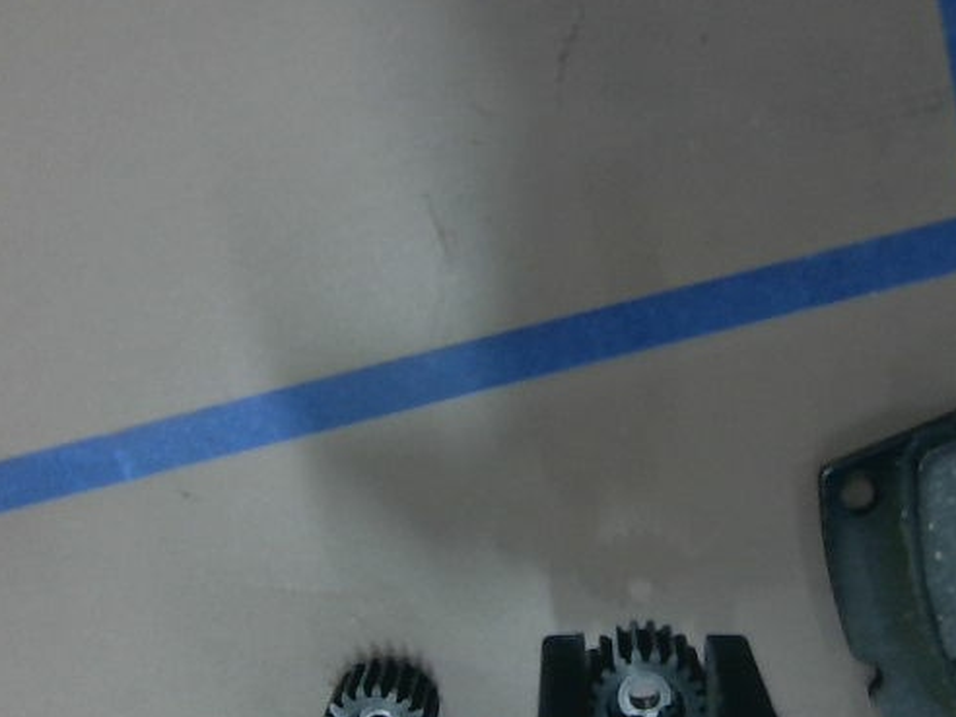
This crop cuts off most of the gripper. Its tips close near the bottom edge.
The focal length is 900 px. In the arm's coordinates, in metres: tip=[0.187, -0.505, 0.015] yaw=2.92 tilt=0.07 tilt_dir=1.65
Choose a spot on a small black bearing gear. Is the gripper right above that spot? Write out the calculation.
Small black bearing gear: at (636, 694)
Going straight down, the gripper lands at: (644, 691)
Offset right in the image: about -0.002 m
Offset up in the image: about 0.005 m
Image right, in the arm's axes = (cos(yaw), sin(yaw)) = (cos(2.92), sin(2.92)) = (-0.976, 0.220)
Image up, in the arm's axes = (-sin(yaw), cos(yaw)) = (-0.220, -0.976)
Move = offset right * image right + offset up * image up = -0.002 * (-0.976, 0.220) + 0.005 * (-0.220, -0.976) = (0.001, -0.005) m
Goal = tip + move = (0.187, -0.505) + (0.001, -0.005) = (0.188, -0.510) m
Distance to move = sqrt(0.001^2 + (-0.005)^2) = 0.005 m
Lined up (within 0.02 m)? 0.005 < 0.02, so yes
